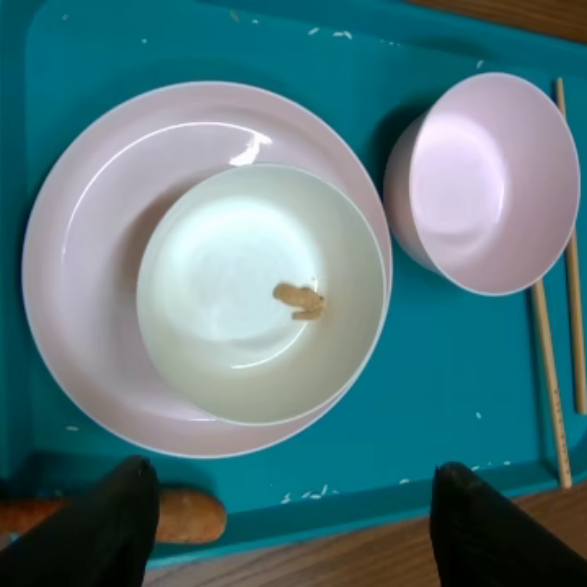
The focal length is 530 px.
How far are the tips of the gripper jaws from the white bowl at column 264, row 229? [cm]

19.9

How far are the tips of the gripper jaws from the white plate at column 194, row 129? [cm]

20.1

